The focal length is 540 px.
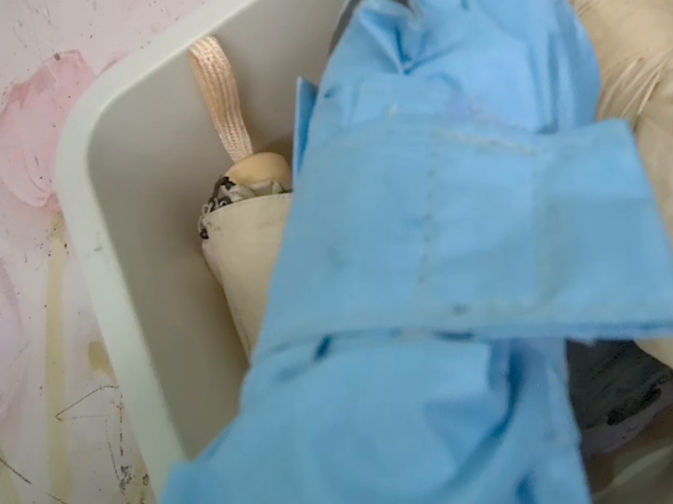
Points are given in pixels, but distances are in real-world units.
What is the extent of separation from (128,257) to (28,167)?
257 mm

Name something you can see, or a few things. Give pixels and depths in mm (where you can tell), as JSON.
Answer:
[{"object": "umbrella", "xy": [427, 227]}, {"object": "box wall", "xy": [104, 222], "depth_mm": 174}]

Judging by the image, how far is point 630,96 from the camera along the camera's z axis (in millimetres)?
161

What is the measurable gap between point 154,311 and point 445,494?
127 millimetres

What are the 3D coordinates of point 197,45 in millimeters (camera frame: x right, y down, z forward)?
(-44, -64, 177)

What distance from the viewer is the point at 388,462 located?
66mm

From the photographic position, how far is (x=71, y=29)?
1.307ft

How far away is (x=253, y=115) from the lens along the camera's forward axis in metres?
0.205

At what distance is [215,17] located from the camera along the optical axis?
0.177 meters

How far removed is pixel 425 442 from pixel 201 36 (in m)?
0.152

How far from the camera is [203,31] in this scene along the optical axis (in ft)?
0.583

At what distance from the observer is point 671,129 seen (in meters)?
0.150

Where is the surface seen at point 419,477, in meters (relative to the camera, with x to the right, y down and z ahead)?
(0.010, 0.024, 0.066)

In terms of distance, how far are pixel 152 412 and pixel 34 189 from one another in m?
0.280

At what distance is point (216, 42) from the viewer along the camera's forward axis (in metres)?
0.179
